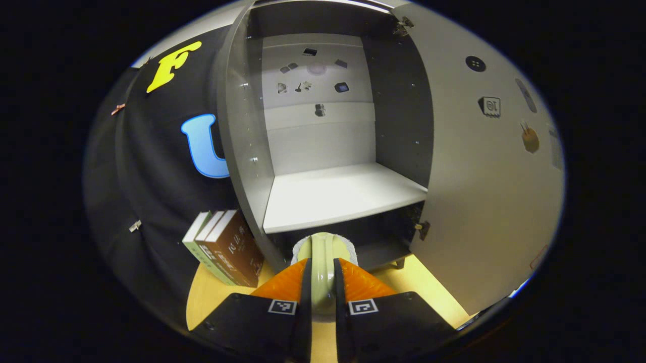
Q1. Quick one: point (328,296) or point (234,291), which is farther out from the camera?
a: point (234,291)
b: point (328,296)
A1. a: point (234,291)

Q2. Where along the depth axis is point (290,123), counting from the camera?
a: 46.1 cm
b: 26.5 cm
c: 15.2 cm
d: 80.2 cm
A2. a: 46.1 cm

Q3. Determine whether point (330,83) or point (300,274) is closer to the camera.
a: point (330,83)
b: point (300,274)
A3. b: point (300,274)

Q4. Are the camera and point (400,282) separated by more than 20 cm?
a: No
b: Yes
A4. b: Yes

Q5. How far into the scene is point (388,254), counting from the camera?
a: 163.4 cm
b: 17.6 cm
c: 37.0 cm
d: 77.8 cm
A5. c: 37.0 cm

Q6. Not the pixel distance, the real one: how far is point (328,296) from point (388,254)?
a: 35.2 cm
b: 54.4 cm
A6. a: 35.2 cm

